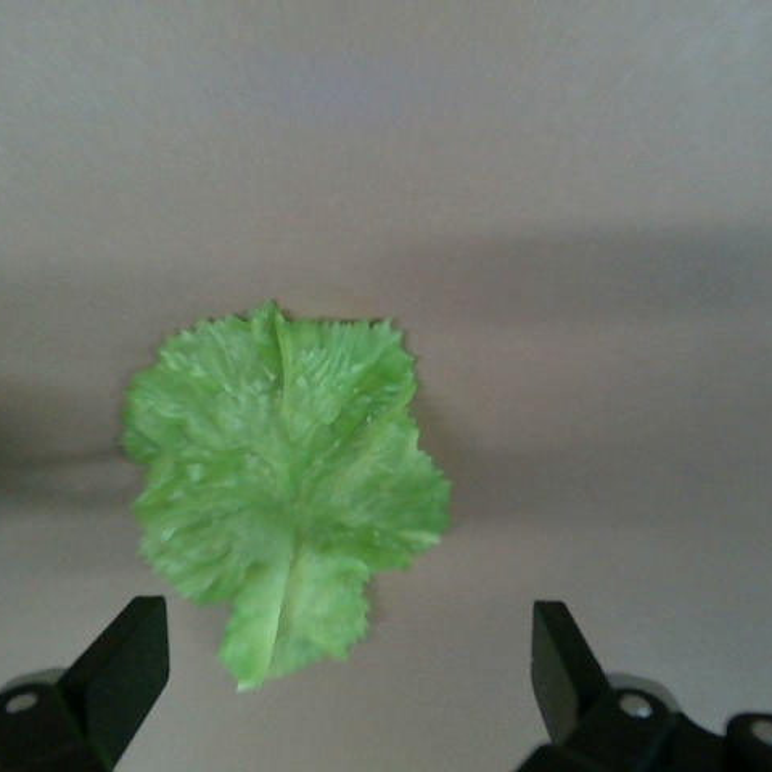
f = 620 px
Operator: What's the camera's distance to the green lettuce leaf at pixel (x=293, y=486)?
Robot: 0.229 meters.
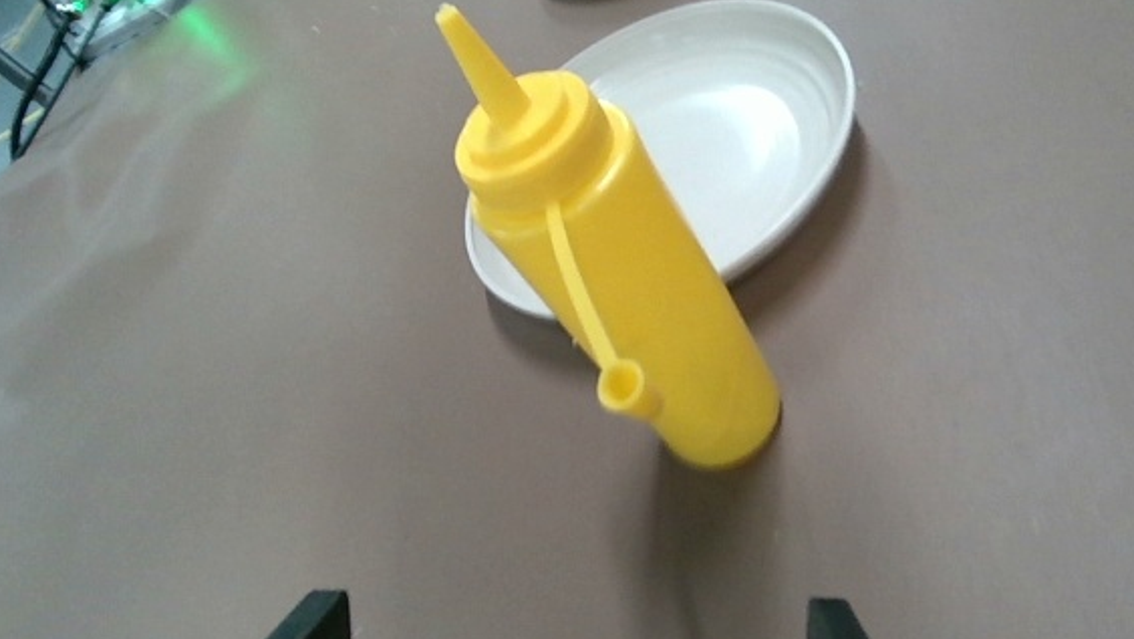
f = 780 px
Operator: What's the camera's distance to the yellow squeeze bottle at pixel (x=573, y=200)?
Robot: 0.181 meters.
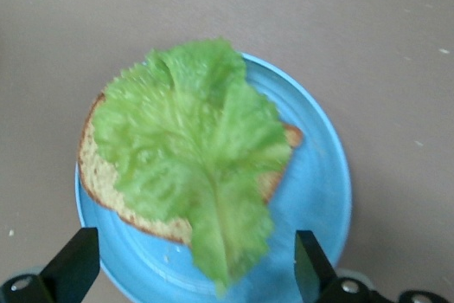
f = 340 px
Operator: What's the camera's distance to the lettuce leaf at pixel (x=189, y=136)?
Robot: 0.208 meters.
